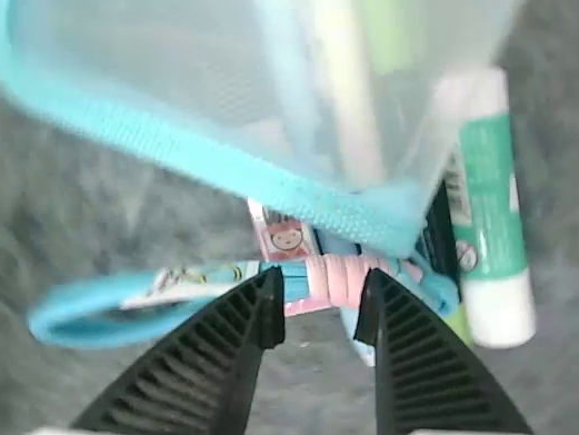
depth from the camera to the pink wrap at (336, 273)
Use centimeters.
I'd say 14.5 centimeters.
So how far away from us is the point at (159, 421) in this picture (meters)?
That's 0.084 meters.
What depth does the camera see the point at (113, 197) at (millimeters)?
Around 174 millimeters.
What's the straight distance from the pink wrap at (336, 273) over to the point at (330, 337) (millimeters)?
Roughly 40 millimeters in a straight line.
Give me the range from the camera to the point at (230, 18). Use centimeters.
It's 15.3 centimeters away.
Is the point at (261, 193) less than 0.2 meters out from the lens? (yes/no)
Yes.
